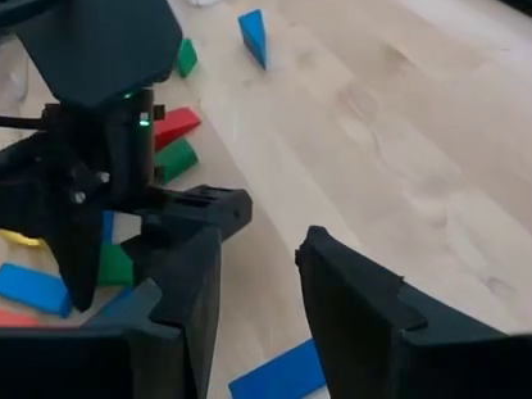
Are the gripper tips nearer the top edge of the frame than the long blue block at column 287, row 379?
Yes

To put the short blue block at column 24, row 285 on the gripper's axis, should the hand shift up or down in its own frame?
Down

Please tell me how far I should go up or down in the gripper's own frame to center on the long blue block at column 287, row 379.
Down by 0.142 metres

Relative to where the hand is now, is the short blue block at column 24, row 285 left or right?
Left

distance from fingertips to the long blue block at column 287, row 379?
0.168 metres

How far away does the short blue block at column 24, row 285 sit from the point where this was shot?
0.323 metres

